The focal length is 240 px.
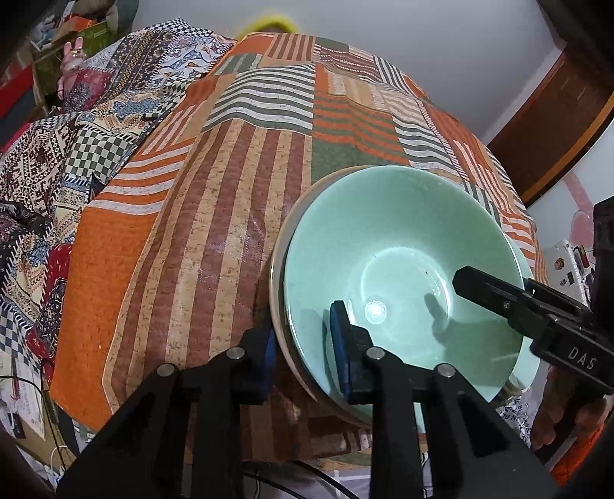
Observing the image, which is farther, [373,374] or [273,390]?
[273,390]

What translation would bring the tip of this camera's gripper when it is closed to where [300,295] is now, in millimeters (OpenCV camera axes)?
(-3, -14, -27)

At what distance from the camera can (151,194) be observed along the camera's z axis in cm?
16.9

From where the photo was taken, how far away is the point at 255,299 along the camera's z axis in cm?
13.0

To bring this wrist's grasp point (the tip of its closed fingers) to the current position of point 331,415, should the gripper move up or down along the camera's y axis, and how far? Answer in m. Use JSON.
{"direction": "down", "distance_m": 0.058}

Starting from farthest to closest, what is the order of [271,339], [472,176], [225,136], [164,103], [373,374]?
[164,103], [472,176], [225,136], [271,339], [373,374]

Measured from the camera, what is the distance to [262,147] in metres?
0.19

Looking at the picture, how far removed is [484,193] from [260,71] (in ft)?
1.19

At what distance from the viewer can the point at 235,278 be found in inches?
5.10

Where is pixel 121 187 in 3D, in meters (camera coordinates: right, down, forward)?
(-0.183, -0.059, 0.172)

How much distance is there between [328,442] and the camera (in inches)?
3.77

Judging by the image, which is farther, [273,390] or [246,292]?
[246,292]

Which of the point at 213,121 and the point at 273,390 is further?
the point at 213,121

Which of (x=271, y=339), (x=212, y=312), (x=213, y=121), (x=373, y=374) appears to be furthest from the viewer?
(x=213, y=121)

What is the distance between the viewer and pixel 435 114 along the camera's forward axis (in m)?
0.34

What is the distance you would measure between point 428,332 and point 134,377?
0.595ft

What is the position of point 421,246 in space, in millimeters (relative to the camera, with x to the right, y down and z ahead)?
(81, -2, 155)

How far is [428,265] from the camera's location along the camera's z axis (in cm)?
15.4

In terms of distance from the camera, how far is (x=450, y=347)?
0.413 ft

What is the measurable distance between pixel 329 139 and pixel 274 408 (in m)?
0.23

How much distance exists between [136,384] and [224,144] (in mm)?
182

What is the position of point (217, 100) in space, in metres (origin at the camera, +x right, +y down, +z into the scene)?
(-0.115, -0.187, 0.241)

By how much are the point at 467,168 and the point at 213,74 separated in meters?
0.51

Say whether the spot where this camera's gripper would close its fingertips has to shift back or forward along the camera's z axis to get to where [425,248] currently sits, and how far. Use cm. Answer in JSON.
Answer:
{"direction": "forward", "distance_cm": 2.4}

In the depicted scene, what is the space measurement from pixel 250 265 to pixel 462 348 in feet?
0.48

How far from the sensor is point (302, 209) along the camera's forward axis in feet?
0.40

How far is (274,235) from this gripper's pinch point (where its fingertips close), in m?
0.05
